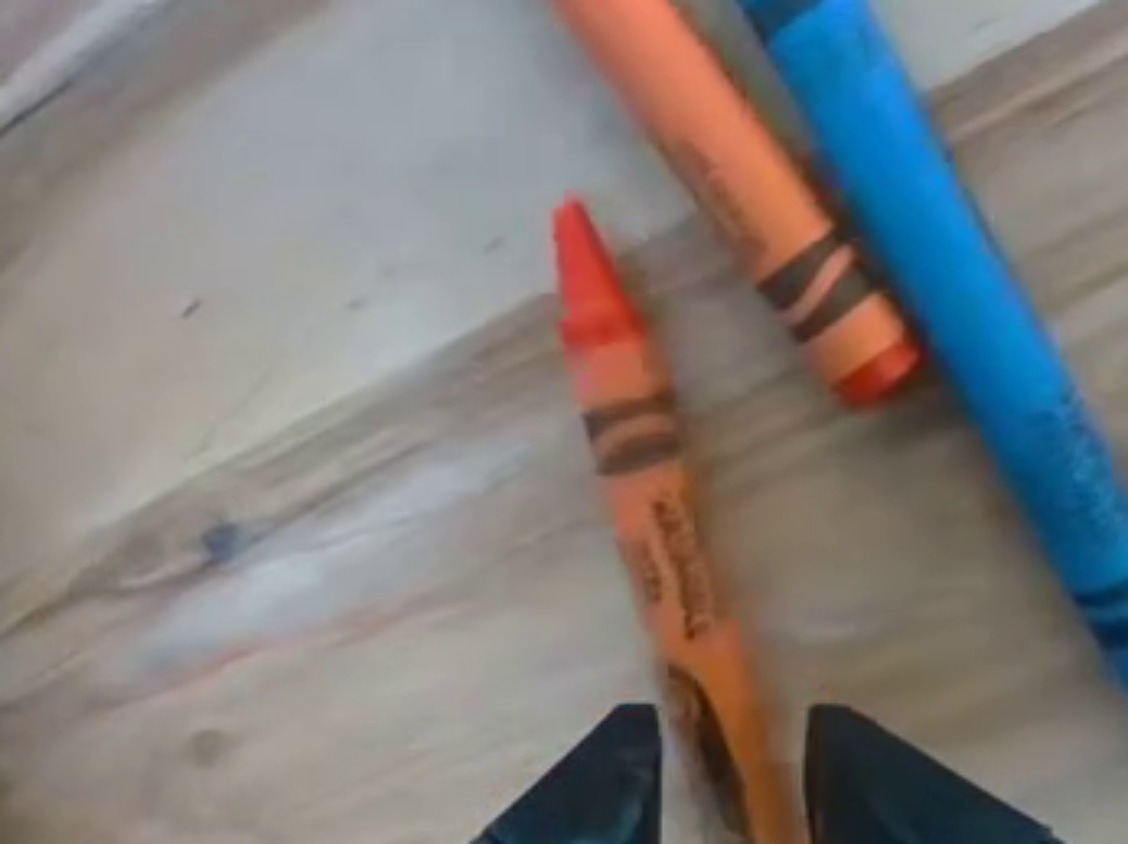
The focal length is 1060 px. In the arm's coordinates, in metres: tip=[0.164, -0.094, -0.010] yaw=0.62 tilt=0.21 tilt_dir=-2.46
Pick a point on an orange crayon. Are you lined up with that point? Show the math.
Orange crayon: pixel (676, 584)
Spot straight below the gripper: (748, 752)
Offset right in the image ≈ -0.007 m
Offset up in the image ≈ 0.019 m
Image right, in the arm's axes = (cos(yaw), sin(yaw)) = (cos(0.62), sin(0.62)) = (0.814, 0.581)
Image up, in the arm's axes = (-sin(yaw), cos(yaw)) = (-0.581, 0.814)
Move = offset right · image right + offset up · image up = -0.007 · (0.814, 0.581) + 0.019 · (-0.581, 0.814) = (-0.017, 0.011) m
Target = tip + move = (0.164, -0.094) + (-0.017, 0.011) = (0.147, -0.083) m
Length of the move = √((-0.017)² + 0.011²) = 0.02025 m
Lined up (within 0.02 m)? 0.02025 ≥ 0.02, so no
